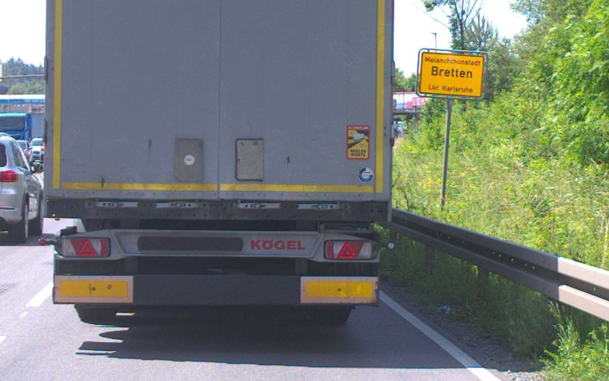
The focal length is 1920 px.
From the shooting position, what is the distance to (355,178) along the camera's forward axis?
45.5ft

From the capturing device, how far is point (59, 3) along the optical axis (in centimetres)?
1371

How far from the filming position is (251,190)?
13.8 meters

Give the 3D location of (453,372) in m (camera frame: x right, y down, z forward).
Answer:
(1.03, 1.25, 13.37)

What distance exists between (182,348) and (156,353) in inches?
16.6

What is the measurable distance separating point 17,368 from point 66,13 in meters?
2.53

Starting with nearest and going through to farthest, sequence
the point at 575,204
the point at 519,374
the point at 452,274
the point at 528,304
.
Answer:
the point at 519,374 < the point at 528,304 < the point at 452,274 < the point at 575,204

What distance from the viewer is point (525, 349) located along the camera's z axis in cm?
1496

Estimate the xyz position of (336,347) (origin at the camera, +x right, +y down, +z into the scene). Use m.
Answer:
(0.23, 1.16, 14.29)

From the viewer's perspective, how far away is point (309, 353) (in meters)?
14.4

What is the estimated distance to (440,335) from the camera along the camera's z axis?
1604 cm

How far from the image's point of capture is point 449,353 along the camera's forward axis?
47.2 feet

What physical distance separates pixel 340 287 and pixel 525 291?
6.00ft

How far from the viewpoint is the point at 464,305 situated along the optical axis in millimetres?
18667

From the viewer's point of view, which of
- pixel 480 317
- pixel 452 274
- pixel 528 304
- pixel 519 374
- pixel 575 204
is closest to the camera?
pixel 519 374

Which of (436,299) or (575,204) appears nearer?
(436,299)

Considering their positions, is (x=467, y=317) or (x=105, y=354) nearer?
(x=105, y=354)

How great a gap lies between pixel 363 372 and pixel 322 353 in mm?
1041

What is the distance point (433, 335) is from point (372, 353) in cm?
174

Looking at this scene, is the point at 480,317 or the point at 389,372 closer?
the point at 389,372

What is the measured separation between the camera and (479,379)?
1294 centimetres

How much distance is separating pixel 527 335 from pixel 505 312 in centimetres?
291

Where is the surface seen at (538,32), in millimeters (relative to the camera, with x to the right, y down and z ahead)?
(7635, -5118, 62919)
